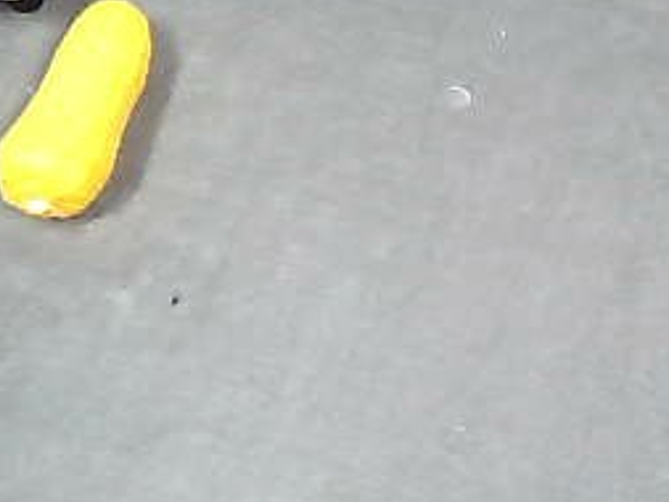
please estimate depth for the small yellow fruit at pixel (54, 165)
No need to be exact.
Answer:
Roughly 51 centimetres.
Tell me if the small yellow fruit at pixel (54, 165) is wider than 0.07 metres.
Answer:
Nope
